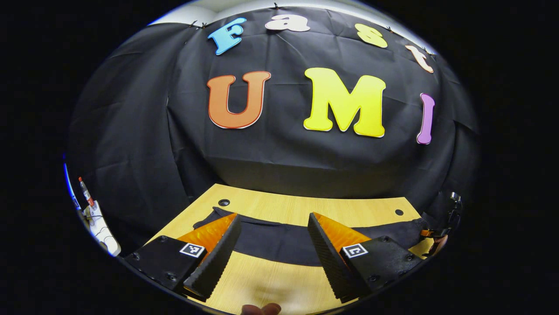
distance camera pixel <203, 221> Around 423 millimetres.
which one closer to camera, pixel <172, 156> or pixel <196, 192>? Pixel <172, 156> is closer to the camera.
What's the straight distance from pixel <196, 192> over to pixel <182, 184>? I get 103 millimetres.
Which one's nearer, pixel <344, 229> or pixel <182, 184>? That would be pixel <344, 229>.
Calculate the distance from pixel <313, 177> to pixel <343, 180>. About 135 millimetres apart.
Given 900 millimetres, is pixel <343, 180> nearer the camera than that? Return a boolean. true
